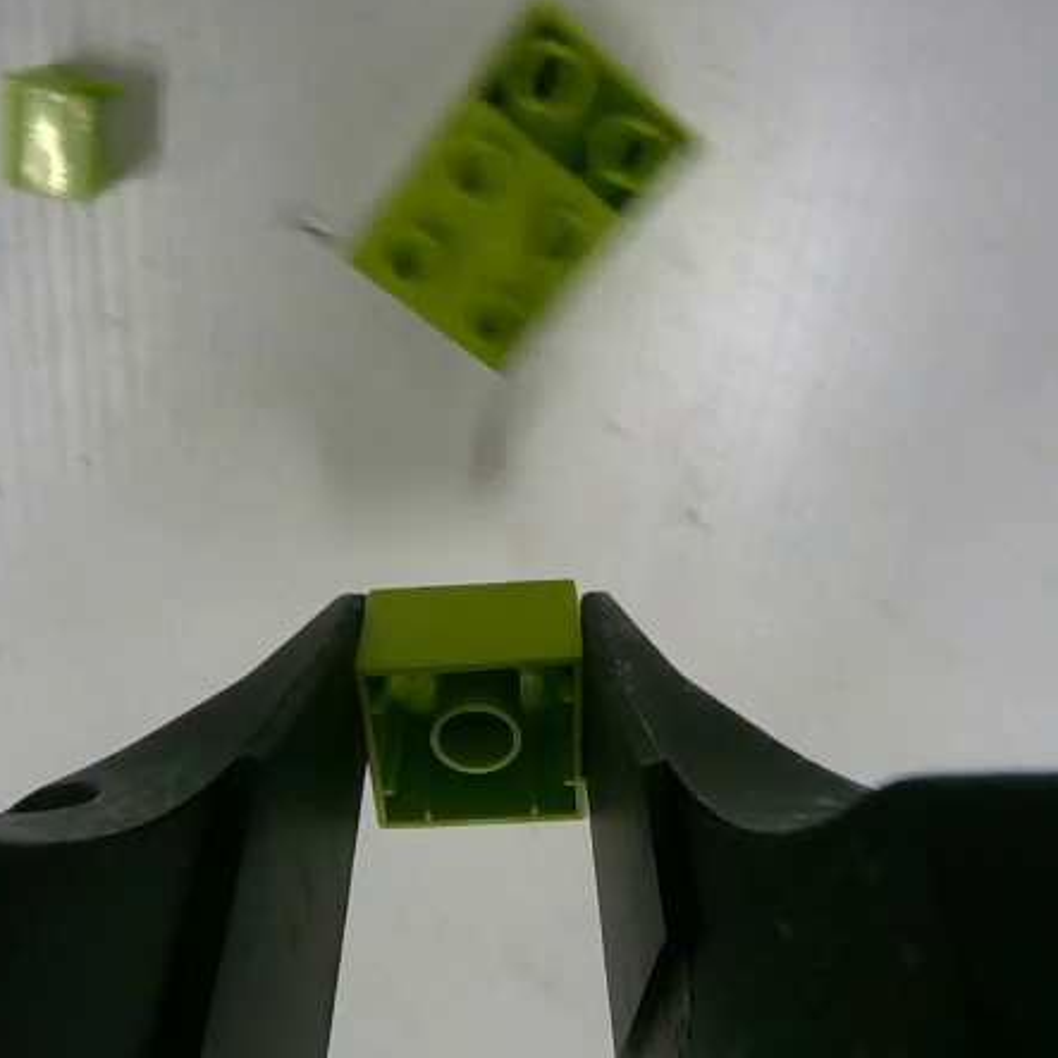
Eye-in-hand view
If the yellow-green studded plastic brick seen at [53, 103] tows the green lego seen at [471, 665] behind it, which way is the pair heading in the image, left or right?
Left
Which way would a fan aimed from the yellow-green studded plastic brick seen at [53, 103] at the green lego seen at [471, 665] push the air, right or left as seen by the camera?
Right
